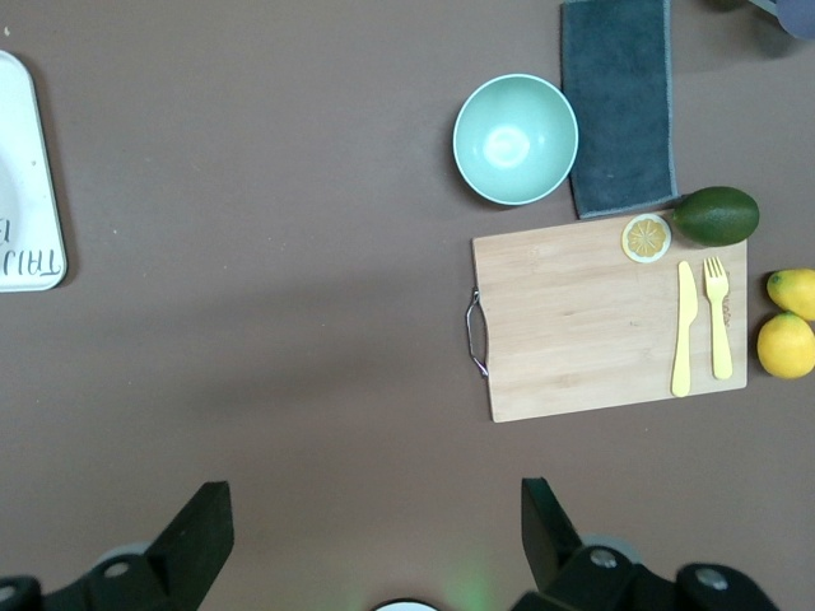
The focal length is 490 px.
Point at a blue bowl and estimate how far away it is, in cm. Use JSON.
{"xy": [516, 124], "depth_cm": 55.6}
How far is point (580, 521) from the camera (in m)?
0.663
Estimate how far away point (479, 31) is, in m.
0.547
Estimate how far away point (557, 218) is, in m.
0.590
